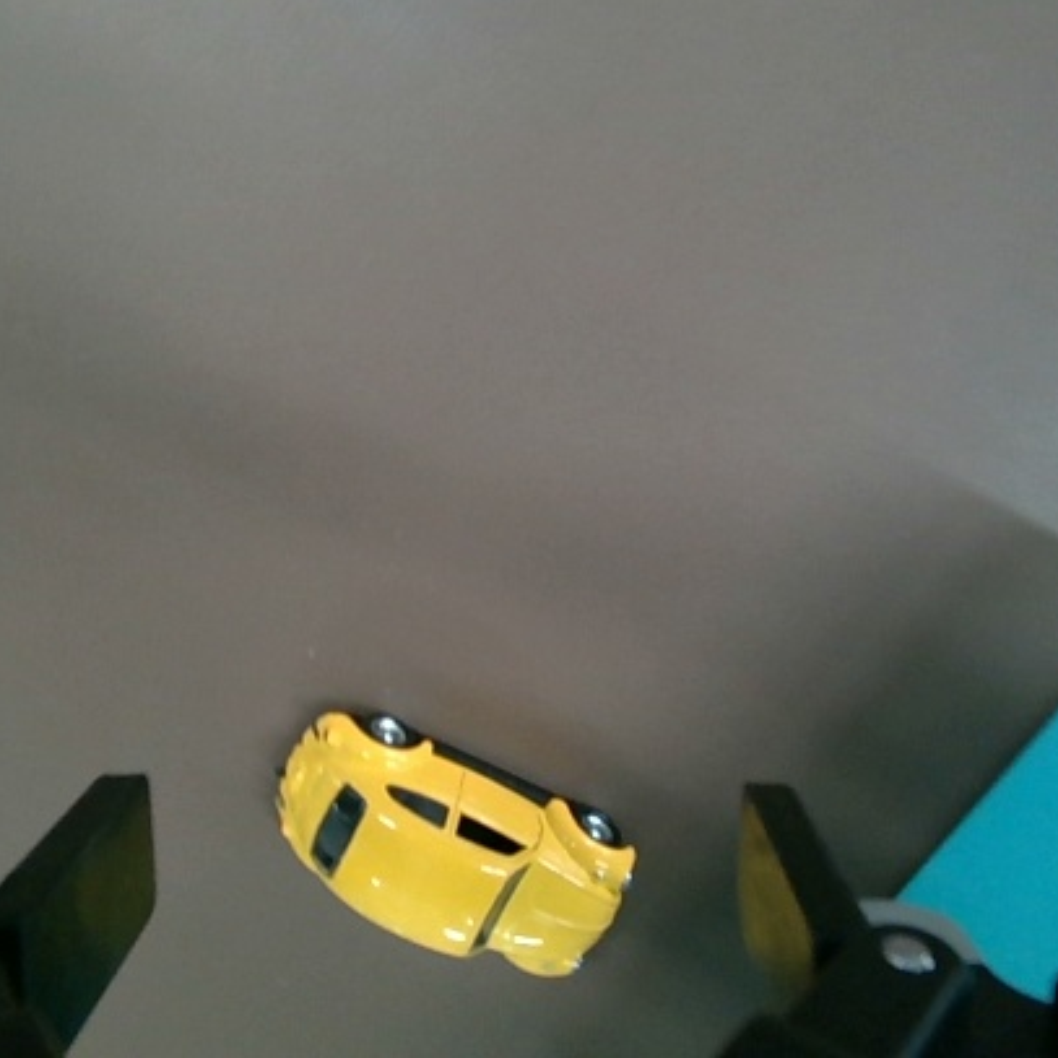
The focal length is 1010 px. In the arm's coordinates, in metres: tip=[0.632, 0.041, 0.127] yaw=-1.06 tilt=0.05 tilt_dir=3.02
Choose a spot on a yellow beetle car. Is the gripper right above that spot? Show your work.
Yellow beetle car: pixel (458, 856)
Going straight down, the gripper lands at: (492, 574)
Offset right in the image ≈ -0.009 m
Offset up in the image ≈ -0.072 m
Image right, in the arm's axes = (cos(yaw), sin(yaw)) = (cos(-1.06), sin(-1.06)) = (0.489, -0.872)
Image up, in the arm's axes = (-sin(yaw), cos(yaw)) = (0.872, 0.489)
Move = offset right × image right + offset up × image up = -0.009 × (0.489, -0.872) + (-0.072) × (0.872, 0.489) = (-0.067, -0.027) m
Target = tip + move = (0.632, 0.041) + (-0.067, -0.027) = (0.565, 0.014) m
Distance to move = √((-0.067)² + (-0.027)²) = 0.072 m
Lined up (within 0.02 m)? 0.072 ≥ 0.02, so no
